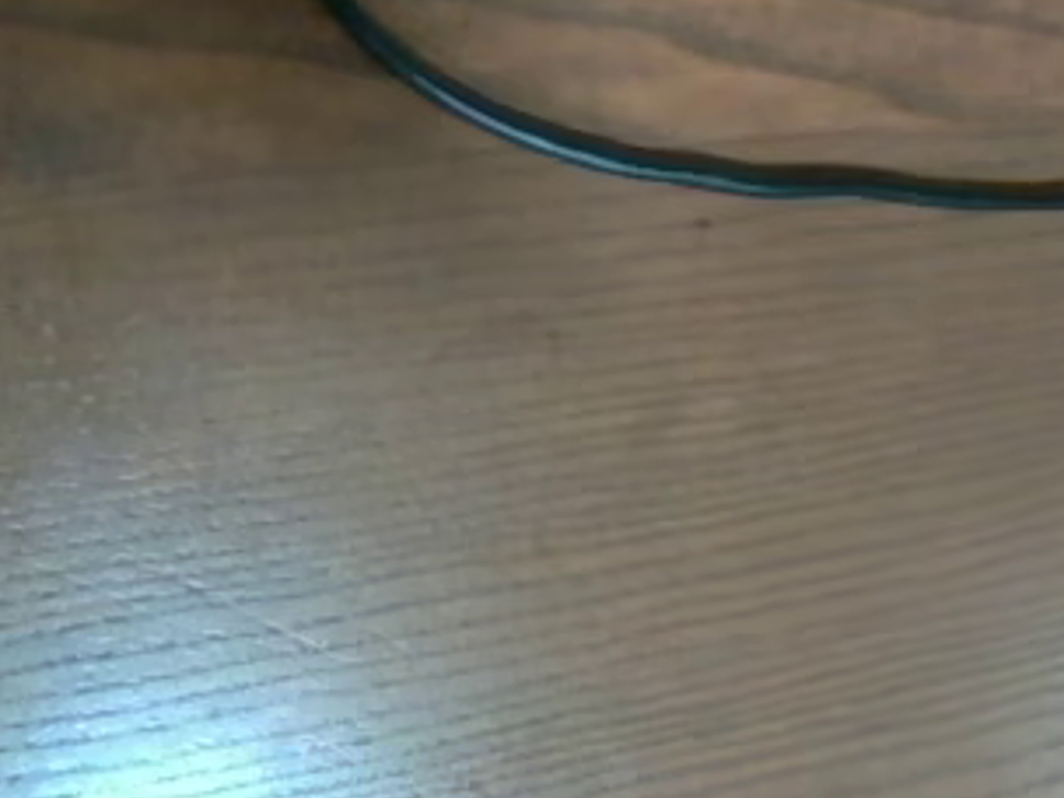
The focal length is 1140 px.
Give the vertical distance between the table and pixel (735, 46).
0.0 cm

